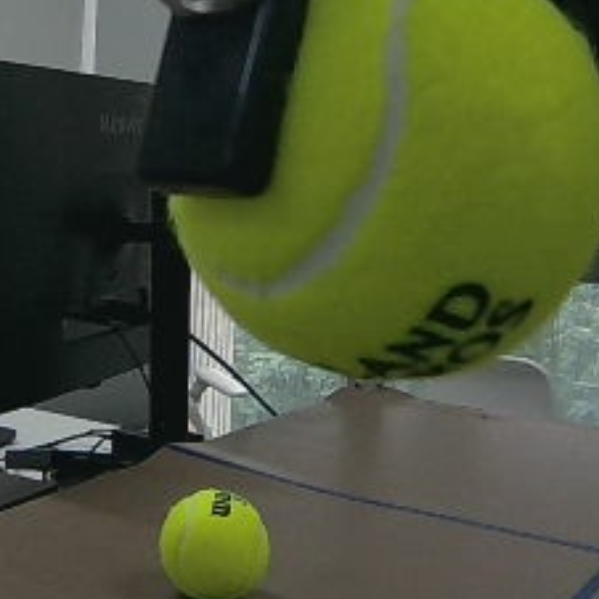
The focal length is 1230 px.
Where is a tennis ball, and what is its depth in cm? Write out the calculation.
Location: (430, 216)
Opposite edges: (289, 96), (580, 276)
Size in pixels = √((580 − 289)² + (276 − 96)²) = 342 px
Real size ≈ 5.4 cm
Distance from the camera = focal length × real size / size in pixels = 1230 × 5.4 / 342 = 19.4 cm
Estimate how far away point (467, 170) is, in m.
0.176
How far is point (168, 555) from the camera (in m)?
0.758
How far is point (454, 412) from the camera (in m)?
1.318
